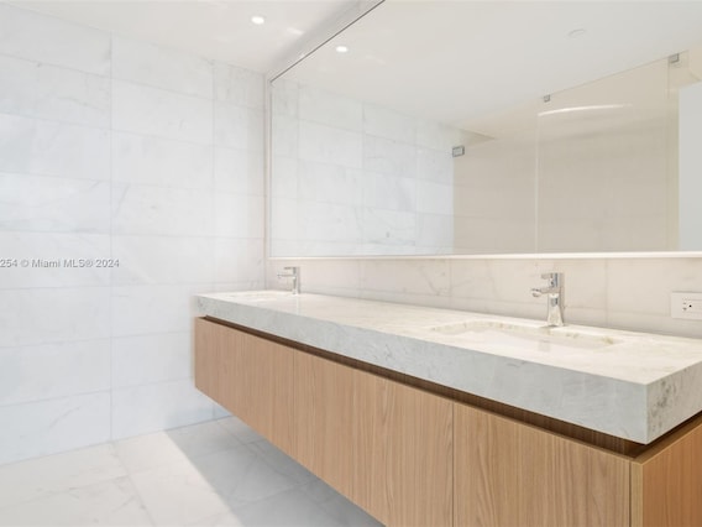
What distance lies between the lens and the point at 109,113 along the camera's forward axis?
99.9 inches

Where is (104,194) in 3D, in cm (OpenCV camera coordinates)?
(-137, -38, 253)

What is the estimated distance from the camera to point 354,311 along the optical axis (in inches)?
73.0

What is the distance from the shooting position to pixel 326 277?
8.86ft

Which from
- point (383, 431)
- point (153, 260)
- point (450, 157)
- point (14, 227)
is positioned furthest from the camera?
point (153, 260)

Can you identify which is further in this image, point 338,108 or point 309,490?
point 338,108

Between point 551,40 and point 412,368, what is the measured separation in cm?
118

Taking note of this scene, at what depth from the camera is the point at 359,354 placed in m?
1.41

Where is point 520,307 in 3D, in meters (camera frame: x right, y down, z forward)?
(0.62, 0.16, 1.65)

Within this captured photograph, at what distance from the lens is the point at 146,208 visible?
267cm

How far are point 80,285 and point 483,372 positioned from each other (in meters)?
2.29

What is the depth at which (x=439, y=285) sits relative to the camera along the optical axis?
2.00 m

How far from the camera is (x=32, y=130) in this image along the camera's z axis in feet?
7.63

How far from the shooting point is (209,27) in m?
2.48

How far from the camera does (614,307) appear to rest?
55.0 inches

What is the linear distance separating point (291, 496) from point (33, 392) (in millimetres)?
1462

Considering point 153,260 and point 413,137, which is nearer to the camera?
point 413,137

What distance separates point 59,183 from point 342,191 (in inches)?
58.8

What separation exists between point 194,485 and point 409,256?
1.46 metres

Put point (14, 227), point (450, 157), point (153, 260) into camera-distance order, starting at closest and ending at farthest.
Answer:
1. point (450, 157)
2. point (14, 227)
3. point (153, 260)

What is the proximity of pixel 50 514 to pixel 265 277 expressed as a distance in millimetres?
1717

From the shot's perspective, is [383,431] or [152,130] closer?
[383,431]

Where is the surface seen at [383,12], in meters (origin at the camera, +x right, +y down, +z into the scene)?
(0.15, -1.16, 2.10)
